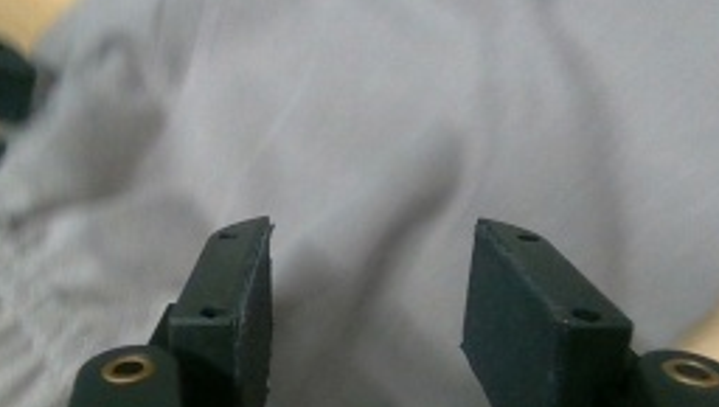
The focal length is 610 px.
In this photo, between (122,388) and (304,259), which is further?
(304,259)

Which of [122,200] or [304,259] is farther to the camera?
[122,200]

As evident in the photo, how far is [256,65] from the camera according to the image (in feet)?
0.624

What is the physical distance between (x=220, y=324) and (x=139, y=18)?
0.167m

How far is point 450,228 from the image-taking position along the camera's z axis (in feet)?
0.461

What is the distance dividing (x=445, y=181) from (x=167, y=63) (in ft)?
0.326

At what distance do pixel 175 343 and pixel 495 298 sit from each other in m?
0.047

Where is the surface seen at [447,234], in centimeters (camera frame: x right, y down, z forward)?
(2.0, 0.7, 14.0)

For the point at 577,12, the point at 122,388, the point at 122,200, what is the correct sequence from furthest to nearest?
the point at 577,12 > the point at 122,200 > the point at 122,388

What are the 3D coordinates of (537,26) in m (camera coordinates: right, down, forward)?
(0.052, -0.052, 0.187)

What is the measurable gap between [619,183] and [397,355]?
76mm

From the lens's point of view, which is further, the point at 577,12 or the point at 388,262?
the point at 577,12

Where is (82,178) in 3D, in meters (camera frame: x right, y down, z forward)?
(-0.079, -0.007, 0.169)

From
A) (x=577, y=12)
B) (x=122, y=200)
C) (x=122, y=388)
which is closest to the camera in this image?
(x=122, y=388)

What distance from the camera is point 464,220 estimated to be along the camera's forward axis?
14.2cm

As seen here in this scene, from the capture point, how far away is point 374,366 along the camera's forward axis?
116 millimetres

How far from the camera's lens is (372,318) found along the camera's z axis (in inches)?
4.92

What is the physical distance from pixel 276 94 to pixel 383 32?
39 millimetres

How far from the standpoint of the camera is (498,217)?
14.9cm

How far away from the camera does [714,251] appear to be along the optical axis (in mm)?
142

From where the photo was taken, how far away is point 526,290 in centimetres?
8.1

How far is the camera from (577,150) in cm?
16.2

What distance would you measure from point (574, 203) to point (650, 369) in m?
0.087
